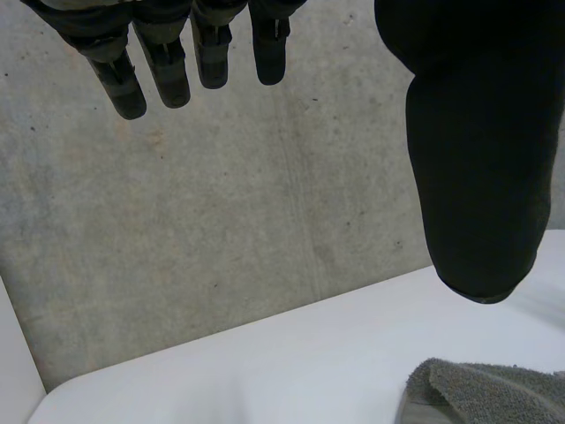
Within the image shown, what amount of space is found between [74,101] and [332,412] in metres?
0.656

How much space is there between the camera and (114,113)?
63.0cm

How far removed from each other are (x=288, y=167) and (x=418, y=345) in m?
0.406

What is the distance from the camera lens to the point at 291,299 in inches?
29.93

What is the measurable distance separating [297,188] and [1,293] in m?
0.572

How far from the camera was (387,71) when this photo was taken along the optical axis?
74.0 cm

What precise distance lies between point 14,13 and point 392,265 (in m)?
0.867

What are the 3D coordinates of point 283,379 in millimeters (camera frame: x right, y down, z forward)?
(1, 256, 537)

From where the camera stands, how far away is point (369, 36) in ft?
2.367

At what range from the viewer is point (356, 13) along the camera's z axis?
27.88 inches

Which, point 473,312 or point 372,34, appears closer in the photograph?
point 473,312

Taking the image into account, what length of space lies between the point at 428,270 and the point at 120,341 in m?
0.685

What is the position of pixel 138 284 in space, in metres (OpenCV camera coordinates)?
(-0.286, 0.138, 0.681)

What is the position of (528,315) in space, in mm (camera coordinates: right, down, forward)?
(394, 162, 552)

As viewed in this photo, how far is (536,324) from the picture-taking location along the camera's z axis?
0.526 meters

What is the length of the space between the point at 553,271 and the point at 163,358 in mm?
776

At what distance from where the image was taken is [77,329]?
666 mm

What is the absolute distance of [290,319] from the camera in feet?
2.362

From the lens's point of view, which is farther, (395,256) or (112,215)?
(395,256)

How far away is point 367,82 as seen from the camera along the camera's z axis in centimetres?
73.4
